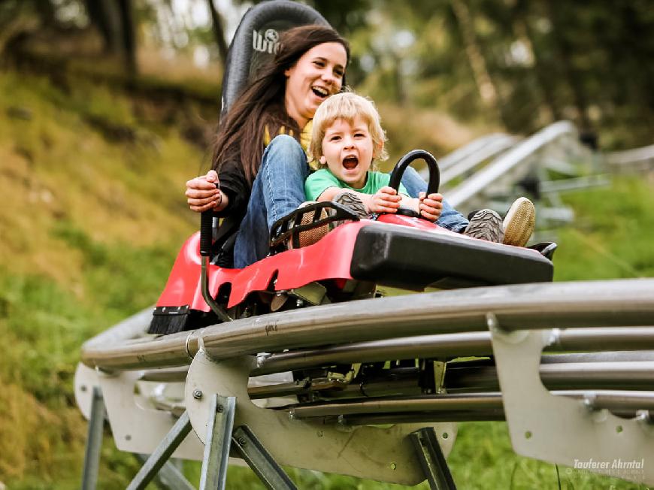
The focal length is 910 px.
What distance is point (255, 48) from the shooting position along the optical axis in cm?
360

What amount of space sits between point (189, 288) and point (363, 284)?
917 mm

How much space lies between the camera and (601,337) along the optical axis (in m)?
1.85

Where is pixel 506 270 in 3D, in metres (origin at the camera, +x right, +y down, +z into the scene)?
(0.41, 0.06, 2.10)

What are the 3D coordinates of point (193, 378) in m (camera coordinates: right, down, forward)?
(-0.36, 0.36, 2.47)

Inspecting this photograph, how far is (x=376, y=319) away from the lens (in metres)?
1.93

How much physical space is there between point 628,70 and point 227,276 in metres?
16.8

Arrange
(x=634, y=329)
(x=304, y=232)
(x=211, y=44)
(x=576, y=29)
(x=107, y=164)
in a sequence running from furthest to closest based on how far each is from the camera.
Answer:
(x=211, y=44), (x=576, y=29), (x=107, y=164), (x=304, y=232), (x=634, y=329)

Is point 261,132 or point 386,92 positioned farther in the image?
point 386,92

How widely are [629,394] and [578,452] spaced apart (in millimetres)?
318

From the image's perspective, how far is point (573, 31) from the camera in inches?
715

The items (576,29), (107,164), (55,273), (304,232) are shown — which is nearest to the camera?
(304,232)

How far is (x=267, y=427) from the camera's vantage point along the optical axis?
259 centimetres

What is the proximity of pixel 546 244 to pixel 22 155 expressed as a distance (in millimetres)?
7252

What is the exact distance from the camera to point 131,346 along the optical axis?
3049mm

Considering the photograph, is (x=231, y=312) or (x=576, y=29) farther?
(x=576, y=29)

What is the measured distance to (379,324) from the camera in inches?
76.1

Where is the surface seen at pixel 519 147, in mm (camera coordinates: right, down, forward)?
(1879, -949, 8898)

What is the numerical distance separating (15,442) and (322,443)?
8.38ft

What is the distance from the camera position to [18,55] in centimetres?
1137

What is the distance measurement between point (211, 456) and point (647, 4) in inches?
673

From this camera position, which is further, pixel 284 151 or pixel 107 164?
pixel 107 164

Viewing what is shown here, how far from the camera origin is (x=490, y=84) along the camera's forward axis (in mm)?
21781
